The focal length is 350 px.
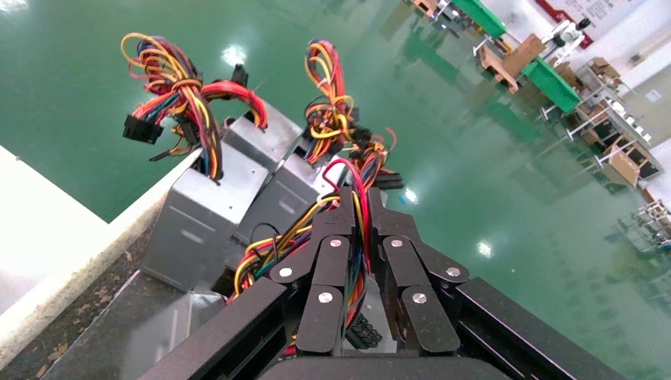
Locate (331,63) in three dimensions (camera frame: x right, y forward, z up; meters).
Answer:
(-0.008, 0.404, 0.153)

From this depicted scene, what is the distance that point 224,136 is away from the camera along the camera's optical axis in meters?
0.360

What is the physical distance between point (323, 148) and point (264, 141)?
6.6cm

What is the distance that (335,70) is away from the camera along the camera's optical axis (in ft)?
1.323

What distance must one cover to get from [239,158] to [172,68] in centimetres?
11.3

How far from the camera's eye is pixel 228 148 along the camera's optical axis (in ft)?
1.152

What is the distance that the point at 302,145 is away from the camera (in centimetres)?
40.8

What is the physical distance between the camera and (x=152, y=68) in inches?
13.76

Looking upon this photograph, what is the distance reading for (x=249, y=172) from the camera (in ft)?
1.136

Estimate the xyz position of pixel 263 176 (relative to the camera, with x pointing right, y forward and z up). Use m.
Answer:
(-0.076, 0.353, 0.017)

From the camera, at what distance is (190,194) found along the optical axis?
292 millimetres

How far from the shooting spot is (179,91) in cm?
33.3

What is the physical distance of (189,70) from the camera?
0.352 m

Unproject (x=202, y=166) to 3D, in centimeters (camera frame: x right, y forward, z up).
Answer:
(-12.7, 32.5, 2.6)
